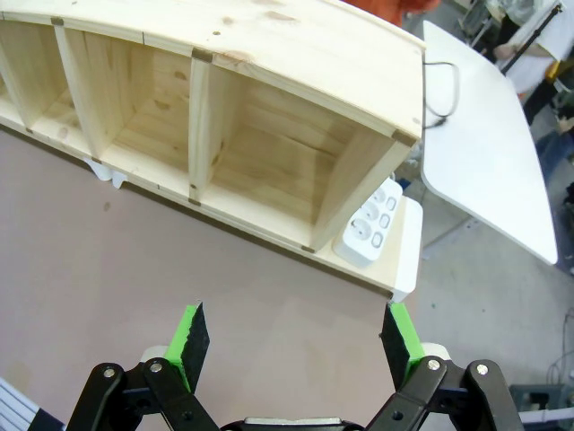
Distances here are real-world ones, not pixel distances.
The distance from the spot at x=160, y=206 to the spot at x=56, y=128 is ten inches.
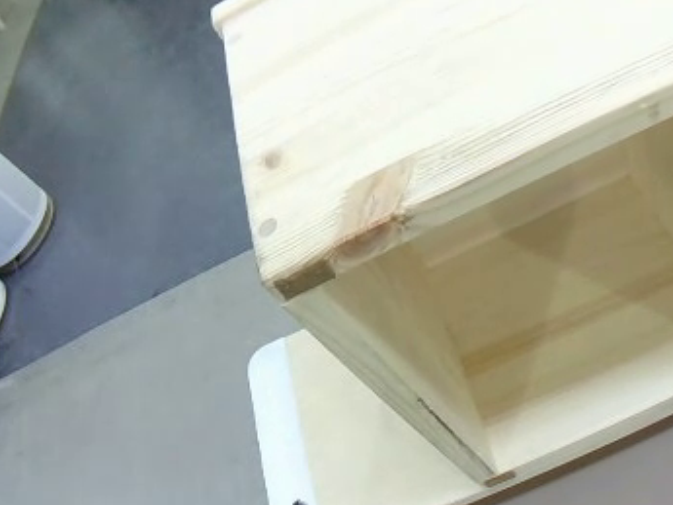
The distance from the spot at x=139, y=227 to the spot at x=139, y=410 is twenty-seven inches.
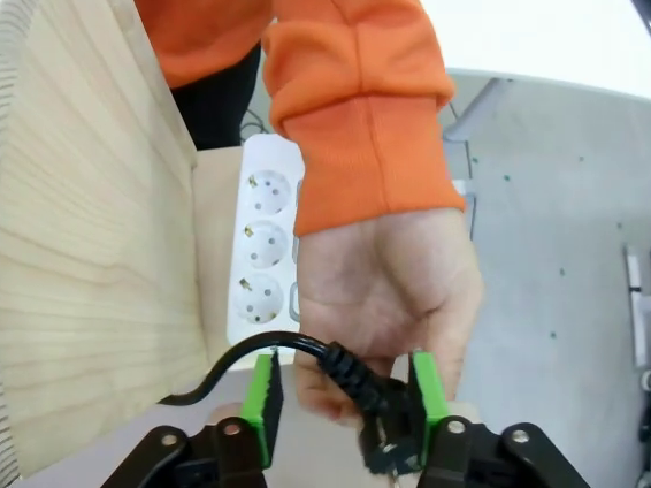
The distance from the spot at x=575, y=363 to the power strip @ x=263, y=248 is fifty-nine inches.
